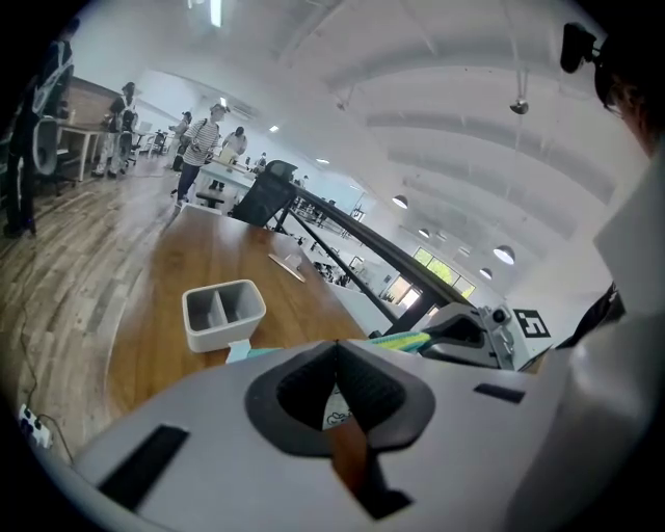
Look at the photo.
Question: is pixel 455,201 closer than 790 centimetres to the camera
Return a boolean.
Answer: true

Question: How much distance separates the camera from pixel 424,139? In centimeters, please. No need to be exact. Spell it out.
Answer: two hundred seventy-seven centimetres

Question: What's the camera depth reading for pixel 398,236? In centimeters, please. No need to be exact. Spell it out.
Answer: five hundred fifty-one centimetres

Question: Find the depth of pixel 231,160. In centimeters, please. No need to be exact. Spell it out.
Answer: two hundred fifty-six centimetres

Question: Pixel 278,286 or pixel 361,206, which one's closer?
Answer: pixel 278,286

Question: I want to know how far pixel 455,192 is from the camera. In centimeters, please. No need to be exact. Spell it out.
Answer: three hundred forty-six centimetres

